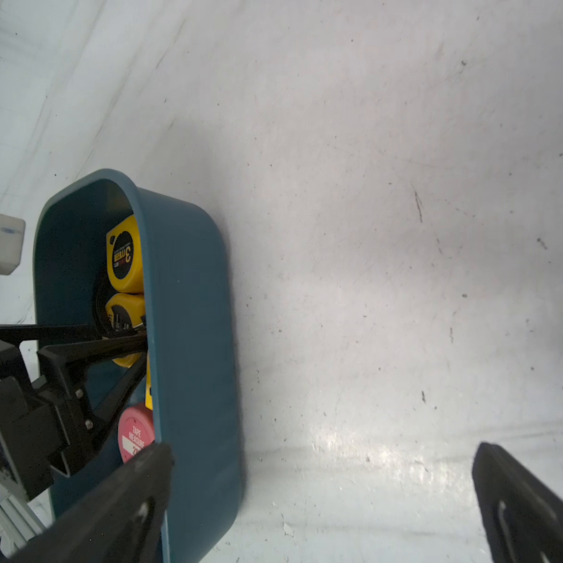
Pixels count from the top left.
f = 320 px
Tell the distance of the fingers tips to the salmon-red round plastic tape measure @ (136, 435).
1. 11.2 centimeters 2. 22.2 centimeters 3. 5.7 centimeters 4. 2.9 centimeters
2
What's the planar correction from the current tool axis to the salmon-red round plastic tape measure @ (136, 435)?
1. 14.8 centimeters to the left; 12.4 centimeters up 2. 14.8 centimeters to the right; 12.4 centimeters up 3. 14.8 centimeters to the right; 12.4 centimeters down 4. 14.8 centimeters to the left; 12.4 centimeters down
4
